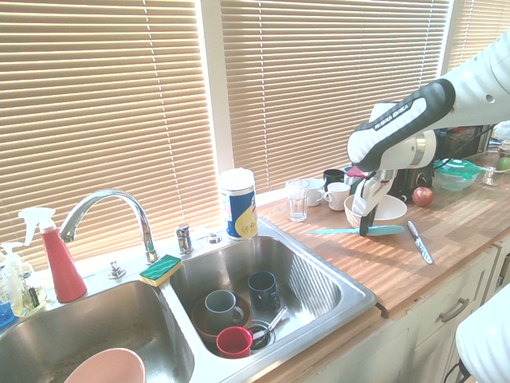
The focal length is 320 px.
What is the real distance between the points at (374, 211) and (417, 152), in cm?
24.7
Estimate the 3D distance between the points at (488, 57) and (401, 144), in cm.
21.5
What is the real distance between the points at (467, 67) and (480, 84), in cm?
3.7
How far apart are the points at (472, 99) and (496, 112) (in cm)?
3.7
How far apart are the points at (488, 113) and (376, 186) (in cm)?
32.2
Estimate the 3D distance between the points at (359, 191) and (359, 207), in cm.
4.0
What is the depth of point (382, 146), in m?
0.579
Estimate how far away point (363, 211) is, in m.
0.738
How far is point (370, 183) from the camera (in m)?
0.738
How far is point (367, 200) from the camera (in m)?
0.728
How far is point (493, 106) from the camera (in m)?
0.433
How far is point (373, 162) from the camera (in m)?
0.616
